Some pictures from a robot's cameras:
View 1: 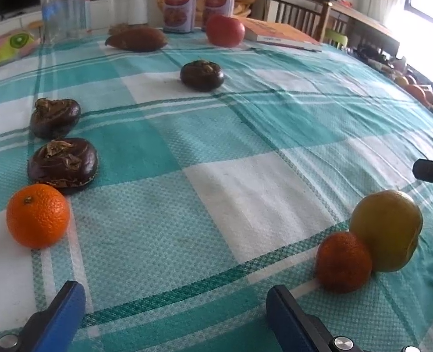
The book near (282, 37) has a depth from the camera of 20.7 inches.
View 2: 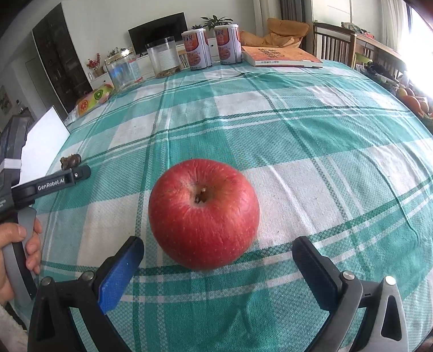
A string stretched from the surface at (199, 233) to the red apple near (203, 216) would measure 0.3 inches.
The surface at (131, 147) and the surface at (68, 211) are 4.9 inches apart.
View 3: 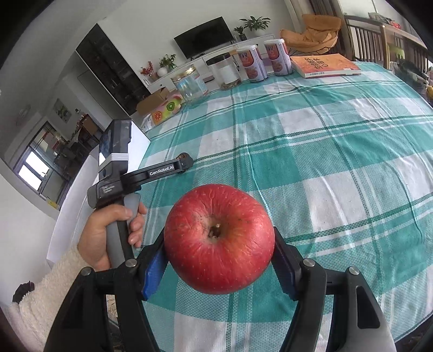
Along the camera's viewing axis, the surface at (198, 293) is 7.0 inches out.
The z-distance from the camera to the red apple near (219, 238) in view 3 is 3.3 inches.
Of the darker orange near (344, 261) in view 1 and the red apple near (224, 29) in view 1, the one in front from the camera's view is the darker orange.
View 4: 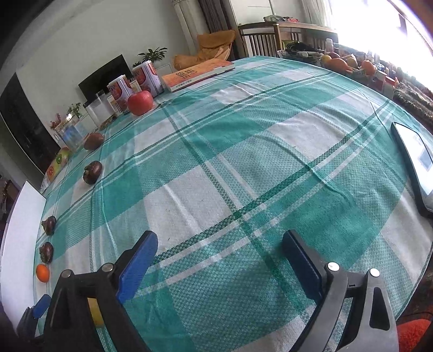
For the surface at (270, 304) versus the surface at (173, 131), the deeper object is the surface at (173, 131).
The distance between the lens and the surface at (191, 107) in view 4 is 11.3 inches.
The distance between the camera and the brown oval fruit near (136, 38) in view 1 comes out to 13.7 inches.
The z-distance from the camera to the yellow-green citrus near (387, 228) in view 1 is 4.8 inches.
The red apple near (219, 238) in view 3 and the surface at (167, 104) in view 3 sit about 22.5 inches from each other.
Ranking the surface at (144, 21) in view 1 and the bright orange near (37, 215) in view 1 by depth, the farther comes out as the surface at (144, 21) in view 1.
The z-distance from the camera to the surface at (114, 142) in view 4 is 12.1 inches.
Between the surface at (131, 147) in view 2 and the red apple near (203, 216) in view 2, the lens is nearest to the red apple near (203, 216) in view 2.
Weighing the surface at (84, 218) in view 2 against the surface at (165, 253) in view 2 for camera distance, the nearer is the surface at (165, 253) in view 2.
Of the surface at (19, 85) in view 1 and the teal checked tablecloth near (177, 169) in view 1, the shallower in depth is the teal checked tablecloth near (177, 169) in view 1.
